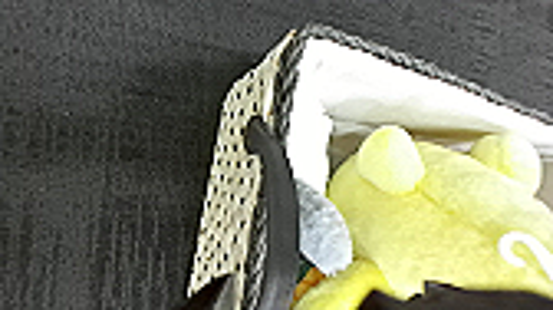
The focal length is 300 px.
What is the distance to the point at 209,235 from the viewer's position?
0.976 feet

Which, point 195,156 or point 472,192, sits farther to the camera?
point 195,156

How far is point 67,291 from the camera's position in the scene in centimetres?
28.3

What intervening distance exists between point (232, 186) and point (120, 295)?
17.3 cm

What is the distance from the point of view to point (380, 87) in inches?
9.57

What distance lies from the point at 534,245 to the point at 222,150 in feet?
0.83

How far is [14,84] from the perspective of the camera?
0.879ft

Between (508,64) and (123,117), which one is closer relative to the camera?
(123,117)

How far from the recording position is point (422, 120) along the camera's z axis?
0.29 meters

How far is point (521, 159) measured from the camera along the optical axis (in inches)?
9.68

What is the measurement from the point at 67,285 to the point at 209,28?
12.04 inches

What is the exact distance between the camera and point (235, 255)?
214 millimetres

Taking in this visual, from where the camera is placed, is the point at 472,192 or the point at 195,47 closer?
the point at 472,192

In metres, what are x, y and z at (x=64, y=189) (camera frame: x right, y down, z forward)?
(-0.200, 0.025, 0.282)

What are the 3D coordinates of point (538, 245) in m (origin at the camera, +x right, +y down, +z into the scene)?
(0.152, 0.047, 0.168)

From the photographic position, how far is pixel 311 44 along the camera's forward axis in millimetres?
193

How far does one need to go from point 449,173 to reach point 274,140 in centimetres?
15.0

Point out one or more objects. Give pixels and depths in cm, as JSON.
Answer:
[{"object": "dark loop handle", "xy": [274, 222], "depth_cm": 13.2}]
